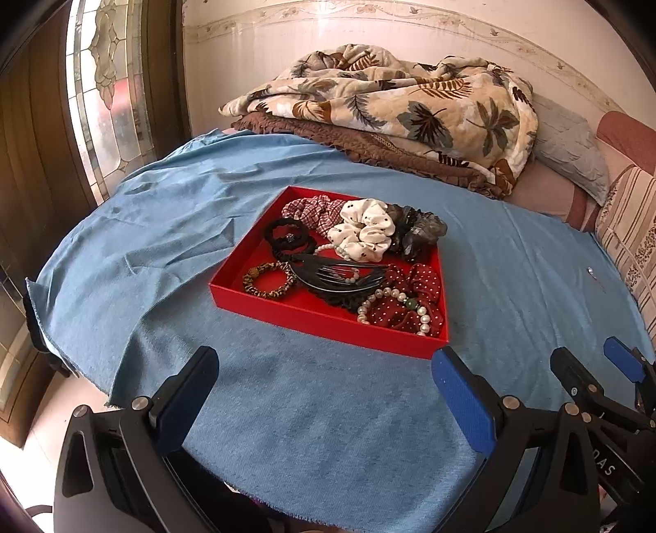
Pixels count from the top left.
Q: Distance from camera: which is greater, the surface at (159, 254) or the surface at (345, 362)?
1) the surface at (159, 254) 2) the surface at (345, 362)
A: 1)
Q: Please give distance of the surface at (159, 254) from the surface at (372, 404).
1) 33cm 2) 56cm 3) 97cm
A: 1)
Q: What distance is the surface at (138, 349) from the camera at?
1) 41cm 2) 19cm
A: 2)
Q: Find the real distance, not the image one, between the surface at (345, 362) and the surface at (232, 434).
1) 6cm 2) 3cm 3) 23cm 4) 12cm
A: 4)
Q: I want to know how far the surface at (232, 434) is from the camera.
1) 27cm 2) 17cm
A: 2)
